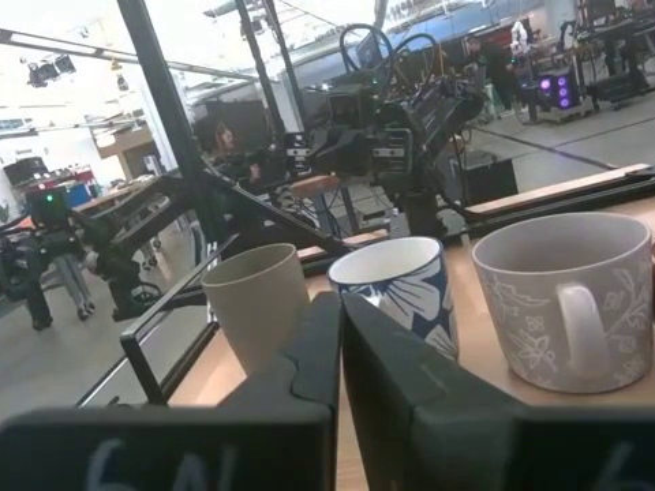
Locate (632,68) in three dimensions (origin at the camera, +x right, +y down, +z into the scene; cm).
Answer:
(323.3, -188.2, 501.8)

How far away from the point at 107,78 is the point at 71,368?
3389 millimetres

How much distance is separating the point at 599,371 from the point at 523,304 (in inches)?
2.25

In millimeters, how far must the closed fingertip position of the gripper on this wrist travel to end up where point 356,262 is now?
248

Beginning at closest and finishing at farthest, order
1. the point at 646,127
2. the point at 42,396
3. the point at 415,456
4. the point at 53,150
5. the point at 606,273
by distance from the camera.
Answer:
1. the point at 415,456
2. the point at 606,273
3. the point at 42,396
4. the point at 646,127
5. the point at 53,150

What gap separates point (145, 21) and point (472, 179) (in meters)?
2.083

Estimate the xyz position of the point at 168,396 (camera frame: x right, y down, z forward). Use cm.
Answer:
(-20.1, 19.0, 55.0)

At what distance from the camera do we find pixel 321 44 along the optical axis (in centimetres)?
432.6

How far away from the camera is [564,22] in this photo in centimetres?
496.0

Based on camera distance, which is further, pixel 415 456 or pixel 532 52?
pixel 532 52

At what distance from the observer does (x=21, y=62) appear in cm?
439.8

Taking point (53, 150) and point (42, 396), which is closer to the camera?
point (42, 396)

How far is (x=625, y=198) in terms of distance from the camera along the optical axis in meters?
0.700

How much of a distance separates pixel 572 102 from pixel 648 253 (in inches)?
223.58

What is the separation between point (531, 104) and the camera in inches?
205.04

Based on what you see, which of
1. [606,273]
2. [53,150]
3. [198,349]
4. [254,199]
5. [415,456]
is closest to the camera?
[415,456]

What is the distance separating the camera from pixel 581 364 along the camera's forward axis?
278mm

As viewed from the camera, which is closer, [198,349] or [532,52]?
[198,349]

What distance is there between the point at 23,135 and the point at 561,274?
17.851ft

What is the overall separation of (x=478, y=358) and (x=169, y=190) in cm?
60.9

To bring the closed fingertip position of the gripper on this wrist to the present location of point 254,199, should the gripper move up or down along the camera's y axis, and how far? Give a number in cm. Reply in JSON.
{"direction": "up", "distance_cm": 9.8}

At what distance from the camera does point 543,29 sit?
498.9 cm

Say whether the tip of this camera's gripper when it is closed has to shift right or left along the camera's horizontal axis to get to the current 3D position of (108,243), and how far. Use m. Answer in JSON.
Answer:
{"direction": "left", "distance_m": 0.403}

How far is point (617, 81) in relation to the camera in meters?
5.054

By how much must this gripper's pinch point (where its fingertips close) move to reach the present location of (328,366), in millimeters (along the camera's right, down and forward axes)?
(-1, 1, -38)

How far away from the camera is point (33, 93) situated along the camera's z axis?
448.7cm

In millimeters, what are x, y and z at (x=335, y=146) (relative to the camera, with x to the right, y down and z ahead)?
(8, -125, 569)
